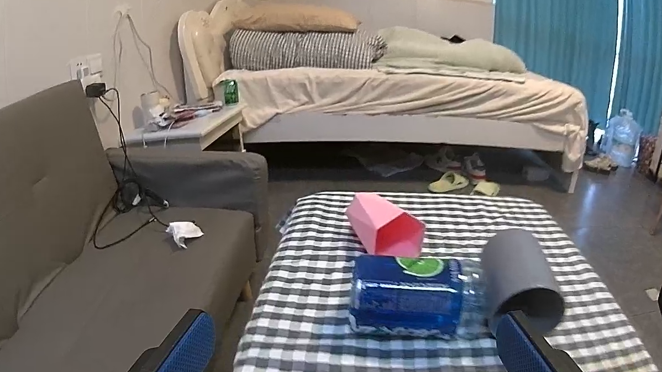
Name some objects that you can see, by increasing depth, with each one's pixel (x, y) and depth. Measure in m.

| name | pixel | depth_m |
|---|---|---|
| blue plastic bottle | [425, 296] | 0.255 |
| gray cylindrical cup | [518, 275] | 0.262 |
| crumpled white tissue | [179, 231] | 0.747 |
| white nightstand | [199, 133] | 1.082 |
| green can | [230, 86] | 1.379 |
| white bed | [532, 111] | 1.505 |
| yellow slipper | [486, 187] | 1.668 |
| yellow slipper | [450, 181] | 1.763 |
| blue plastic bottle | [623, 133] | 2.147 |

